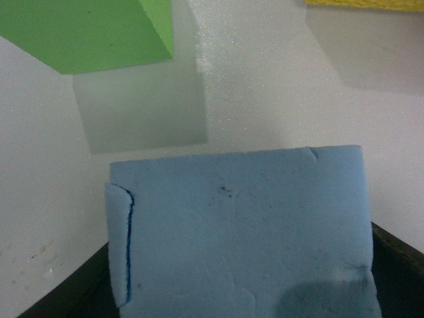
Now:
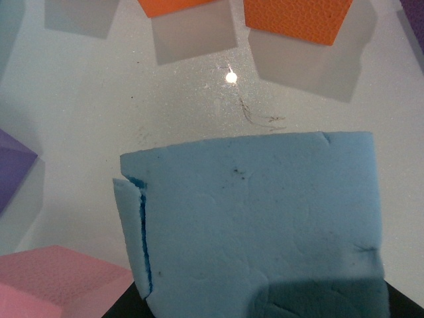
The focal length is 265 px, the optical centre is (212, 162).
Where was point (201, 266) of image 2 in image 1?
moved
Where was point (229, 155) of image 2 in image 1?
moved
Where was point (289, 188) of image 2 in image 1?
moved
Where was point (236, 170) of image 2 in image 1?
moved
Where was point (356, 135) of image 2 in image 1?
moved
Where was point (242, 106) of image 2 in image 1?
out of view
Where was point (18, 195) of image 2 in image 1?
out of view
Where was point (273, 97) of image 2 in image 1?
out of view
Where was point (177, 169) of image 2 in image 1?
moved
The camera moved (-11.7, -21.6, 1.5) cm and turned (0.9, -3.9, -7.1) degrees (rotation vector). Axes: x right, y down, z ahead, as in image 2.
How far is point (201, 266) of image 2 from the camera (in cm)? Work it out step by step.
In image 1: it moved, so can't triangulate
Depth ≈ 5.8 cm
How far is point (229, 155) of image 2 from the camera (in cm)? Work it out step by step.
In image 1: it moved, so can't triangulate
Depth ≈ 6.1 cm
